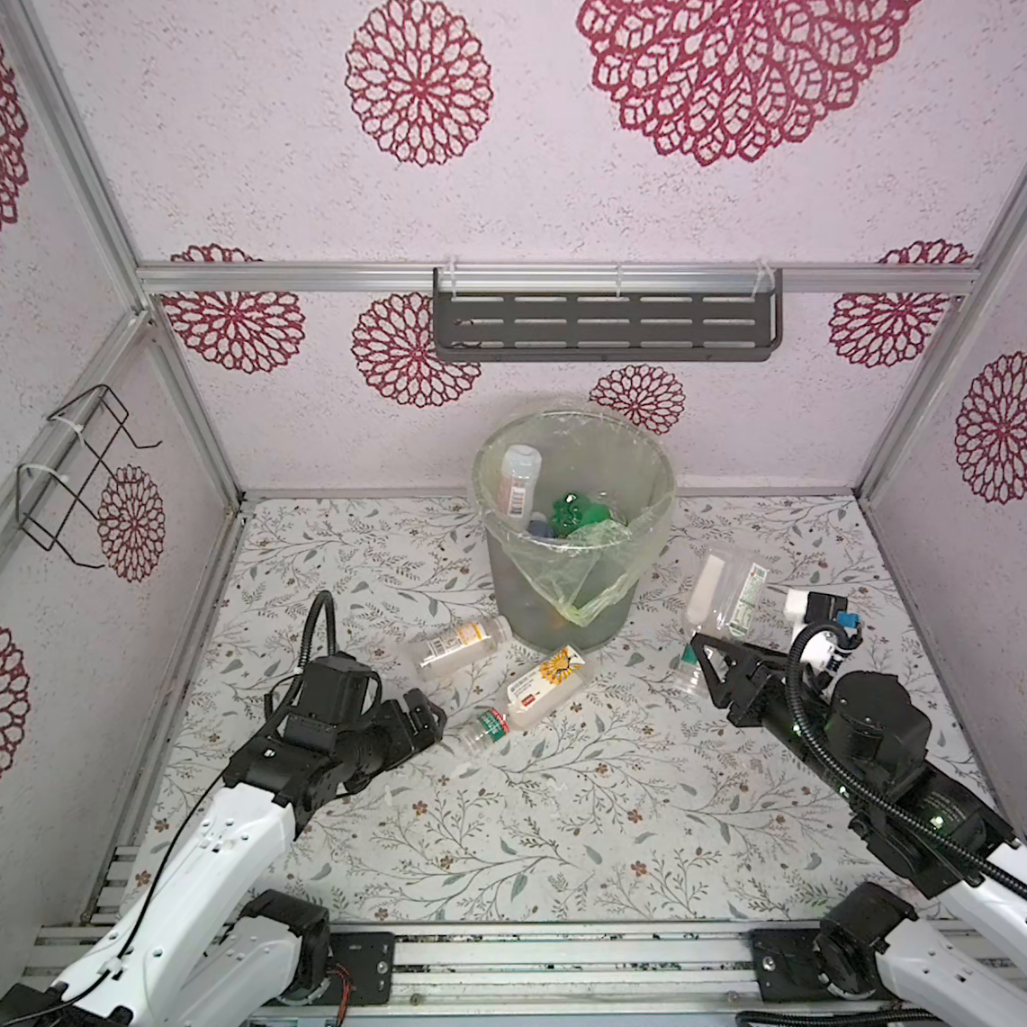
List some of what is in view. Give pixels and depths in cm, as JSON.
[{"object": "white bottle red cap", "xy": [519, 473], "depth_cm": 91.7}, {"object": "green soda bottle yellow cap", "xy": [570, 511], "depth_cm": 88.9}, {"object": "grey mesh waste bin", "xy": [573, 503], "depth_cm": 89.7}, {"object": "translucent green bin liner", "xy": [576, 496], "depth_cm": 90.0}, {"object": "aluminium base rail", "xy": [371, 970], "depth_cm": 74.5}]
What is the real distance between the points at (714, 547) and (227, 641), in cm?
81.9
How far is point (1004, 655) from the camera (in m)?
0.94
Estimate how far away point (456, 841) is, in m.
0.84
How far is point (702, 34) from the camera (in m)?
0.75
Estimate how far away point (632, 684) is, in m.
0.99
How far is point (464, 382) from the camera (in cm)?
110.6
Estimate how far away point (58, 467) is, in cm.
76.5
